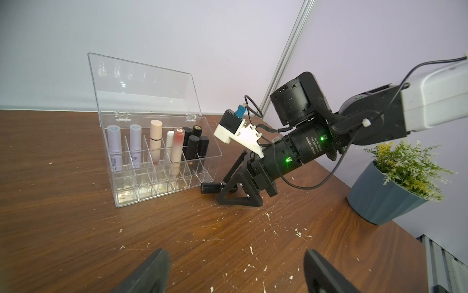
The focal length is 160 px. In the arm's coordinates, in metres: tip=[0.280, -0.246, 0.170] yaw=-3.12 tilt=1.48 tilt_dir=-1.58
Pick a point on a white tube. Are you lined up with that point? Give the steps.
White tube: at (114, 138)
Going straight down, the gripper lands: below the image
Error right in the image ≈ -0.172 m
Error up in the image ≈ 0.181 m
Image right, in the arm's axes = (cos(yaw), sin(yaw)) = (cos(-3.12), sin(-3.12)) = (-1.000, -0.022)
Image up, in the arm's axes = (-sin(yaw), cos(yaw)) = (0.022, -1.000)
Move = error right × image right + error up × image up = -0.172 × (-1.000, -0.022) + 0.181 × (0.022, -1.000) = (0.176, -0.177) m
New position = tip + move = (0.280, -0.246) + (0.176, -0.177) = (0.456, -0.423) m
Length of the move = √(0.176² + (-0.177)²) = 0.250 m
Lined up (within 0.02 m)? 0.250 ≥ 0.02, so no
